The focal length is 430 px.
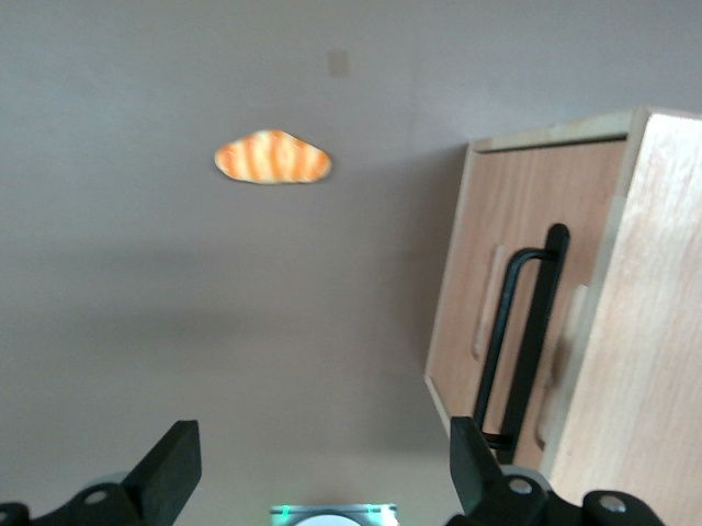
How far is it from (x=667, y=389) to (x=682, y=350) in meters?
0.027

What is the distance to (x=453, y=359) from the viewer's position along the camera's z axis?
1.679 ft

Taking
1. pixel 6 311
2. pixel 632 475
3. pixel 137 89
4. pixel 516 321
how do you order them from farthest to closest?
1. pixel 6 311
2. pixel 137 89
3. pixel 516 321
4. pixel 632 475

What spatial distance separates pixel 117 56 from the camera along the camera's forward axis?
1.660 feet

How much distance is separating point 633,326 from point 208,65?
1.689 ft

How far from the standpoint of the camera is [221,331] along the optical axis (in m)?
0.590

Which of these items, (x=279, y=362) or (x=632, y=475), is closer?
(x=632, y=475)

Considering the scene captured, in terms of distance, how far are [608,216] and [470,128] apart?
0.326 metres

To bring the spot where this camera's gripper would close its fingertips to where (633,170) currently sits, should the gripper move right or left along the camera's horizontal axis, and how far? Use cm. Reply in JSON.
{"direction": "right", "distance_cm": 16.9}

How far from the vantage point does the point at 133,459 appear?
2.068 ft

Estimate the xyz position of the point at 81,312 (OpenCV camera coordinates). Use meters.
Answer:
(-0.371, 0.059, 0.575)

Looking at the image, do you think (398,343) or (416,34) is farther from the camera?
(398,343)

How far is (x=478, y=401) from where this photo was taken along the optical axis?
0.368m

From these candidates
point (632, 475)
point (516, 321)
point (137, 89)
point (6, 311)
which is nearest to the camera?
point (632, 475)

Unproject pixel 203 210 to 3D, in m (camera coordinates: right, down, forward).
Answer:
(-0.196, -0.076, 0.552)

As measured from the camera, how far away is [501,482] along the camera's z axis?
104 millimetres

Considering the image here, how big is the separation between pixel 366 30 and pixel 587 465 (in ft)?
1.640

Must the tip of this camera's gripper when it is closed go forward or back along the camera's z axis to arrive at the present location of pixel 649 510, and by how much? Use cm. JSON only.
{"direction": "back", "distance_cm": 7.1}

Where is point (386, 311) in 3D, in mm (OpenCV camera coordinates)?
(45, 59, 595)

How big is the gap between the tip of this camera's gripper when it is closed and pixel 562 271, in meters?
0.221

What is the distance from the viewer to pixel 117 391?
60.4 centimetres

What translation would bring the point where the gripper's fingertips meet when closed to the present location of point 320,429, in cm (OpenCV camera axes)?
(-3.8, 18.5, 46.8)

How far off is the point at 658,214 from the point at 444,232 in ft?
1.102

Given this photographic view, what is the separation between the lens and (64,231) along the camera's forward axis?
1.804 feet

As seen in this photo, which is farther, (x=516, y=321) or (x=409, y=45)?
(x=409, y=45)

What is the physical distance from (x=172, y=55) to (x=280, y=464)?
1.901ft

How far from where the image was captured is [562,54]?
529 mm
